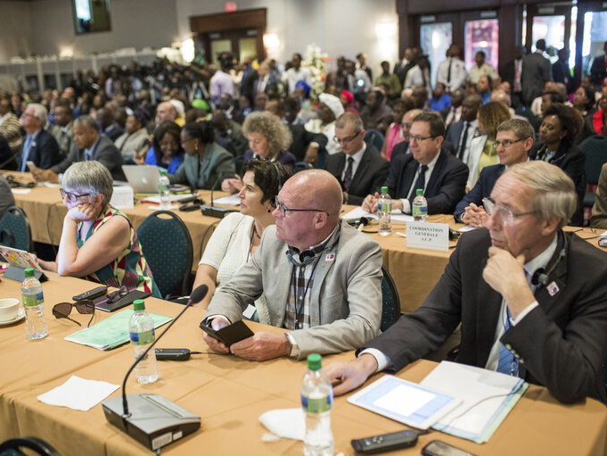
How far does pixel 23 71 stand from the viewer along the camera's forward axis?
761 inches

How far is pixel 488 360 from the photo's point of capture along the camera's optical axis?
1.90 m

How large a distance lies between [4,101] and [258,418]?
11.3m

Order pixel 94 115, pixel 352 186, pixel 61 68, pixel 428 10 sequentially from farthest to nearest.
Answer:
pixel 61 68, pixel 428 10, pixel 94 115, pixel 352 186

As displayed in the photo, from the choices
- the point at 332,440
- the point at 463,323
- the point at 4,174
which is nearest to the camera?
the point at 332,440

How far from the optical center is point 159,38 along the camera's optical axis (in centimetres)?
1747

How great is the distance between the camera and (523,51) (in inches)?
476

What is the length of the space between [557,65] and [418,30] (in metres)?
3.34

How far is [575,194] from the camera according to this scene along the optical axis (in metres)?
1.66

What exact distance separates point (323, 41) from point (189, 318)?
13.1 metres

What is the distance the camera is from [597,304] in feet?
5.39

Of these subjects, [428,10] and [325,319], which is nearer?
[325,319]

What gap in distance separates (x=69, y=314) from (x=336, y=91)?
9.68 metres

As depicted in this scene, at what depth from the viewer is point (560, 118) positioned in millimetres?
4475

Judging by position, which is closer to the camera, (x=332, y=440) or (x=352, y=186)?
(x=332, y=440)

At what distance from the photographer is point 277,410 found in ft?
4.98

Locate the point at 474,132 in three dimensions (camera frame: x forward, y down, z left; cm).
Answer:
(625, -102, -183)

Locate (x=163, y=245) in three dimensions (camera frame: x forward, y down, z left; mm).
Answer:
(3421, 106, 828)

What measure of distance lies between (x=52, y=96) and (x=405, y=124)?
11093 millimetres

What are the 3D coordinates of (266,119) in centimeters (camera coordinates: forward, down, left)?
(513, -96, 33)

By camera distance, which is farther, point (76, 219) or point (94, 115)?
point (94, 115)

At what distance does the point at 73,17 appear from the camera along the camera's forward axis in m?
19.7

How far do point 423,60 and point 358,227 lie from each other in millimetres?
9628
